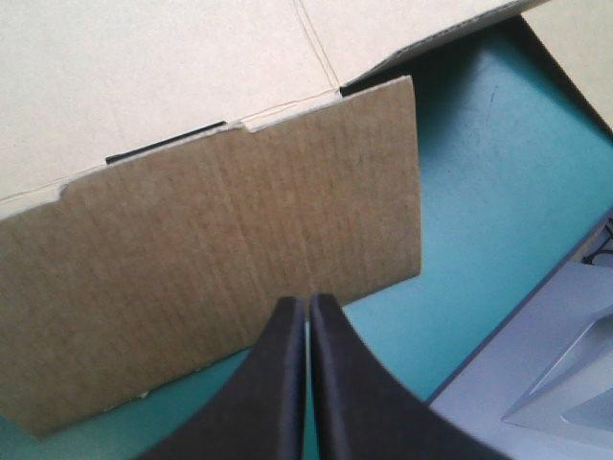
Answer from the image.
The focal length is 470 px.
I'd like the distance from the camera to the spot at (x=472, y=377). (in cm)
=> Roughly 21.6 cm
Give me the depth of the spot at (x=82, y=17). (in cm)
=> Roughly 24.1 cm
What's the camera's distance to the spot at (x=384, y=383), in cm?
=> Roughly 7.7 cm
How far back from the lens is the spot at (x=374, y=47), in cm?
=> Roughly 25.2 cm
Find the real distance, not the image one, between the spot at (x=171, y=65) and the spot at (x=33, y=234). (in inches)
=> Roughly 4.8 in
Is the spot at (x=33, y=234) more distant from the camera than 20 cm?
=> No
